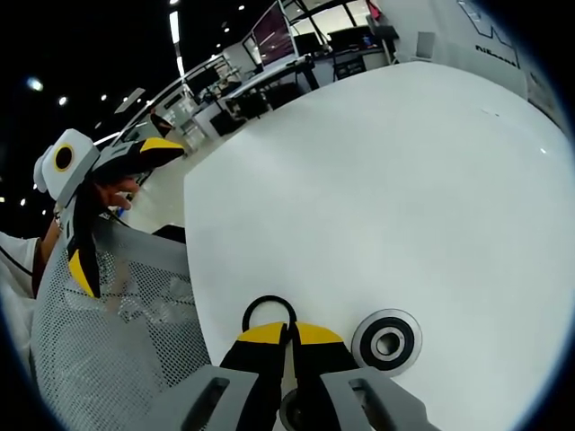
Guess how far the spot at (216,358) is from the lens. No need to be exact.
Around 13 centimeters
So how much further back is the spot at (363,126) than the spot at (319,283), then? No need to be exact.
Around 10 centimeters
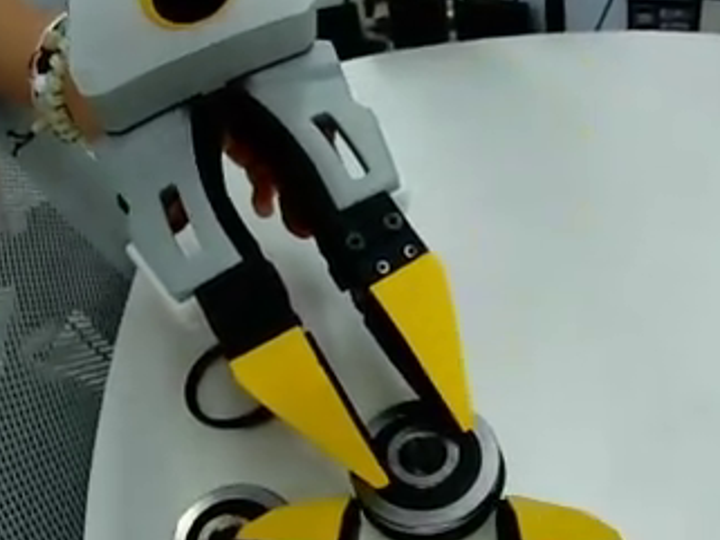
Guess how far the spot at (474,227) is from the lens. No need to be exact.
Around 23 centimeters
So how much further back is the spot at (411,182) than the spot at (429,473), then? No need to be exact.
Around 16 centimeters
